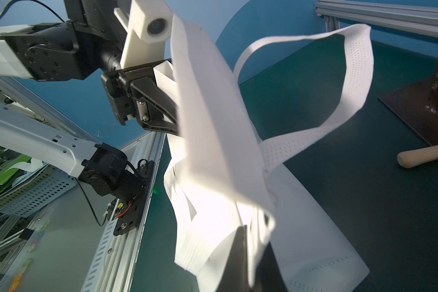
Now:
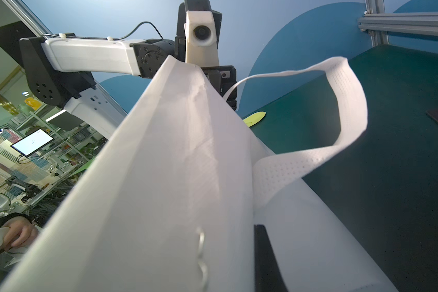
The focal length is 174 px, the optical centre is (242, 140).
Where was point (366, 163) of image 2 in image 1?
[333, 147]
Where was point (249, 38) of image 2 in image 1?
[208, 14]
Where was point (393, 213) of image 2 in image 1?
[360, 192]
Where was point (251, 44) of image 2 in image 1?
[210, 21]
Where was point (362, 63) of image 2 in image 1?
[319, 48]
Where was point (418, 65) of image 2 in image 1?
hidden
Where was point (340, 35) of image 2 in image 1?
[299, 18]
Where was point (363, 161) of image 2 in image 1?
[331, 145]
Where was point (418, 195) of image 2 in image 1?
[379, 173]
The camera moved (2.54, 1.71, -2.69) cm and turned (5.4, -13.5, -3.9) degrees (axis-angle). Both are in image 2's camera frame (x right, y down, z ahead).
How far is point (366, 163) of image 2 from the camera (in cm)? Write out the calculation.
Same point in image 1: (333, 147)
Lens distortion: small
With the camera's turn undone = (333, 147) rotated by (-5.4, 13.5, 3.9) degrees = (394, 175)
Shift in x = 394 - 366 = 28 px
Pixels from centre = 394 - 242 = 152 px
Depth = (focal length × move right - pixels from centre × move ahead) / shift = (174 × 2.54 - 152 × (-2.69)) / 28 = (441.96 - (-408.88)) / 28 = 850.84 / 28 = 30.4 cm
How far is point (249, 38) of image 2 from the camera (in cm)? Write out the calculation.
Same point in image 1: (208, 14)
Lens distortion: small, but non-square pixels can throw off triangulation
Depth ≈ 64.0 cm
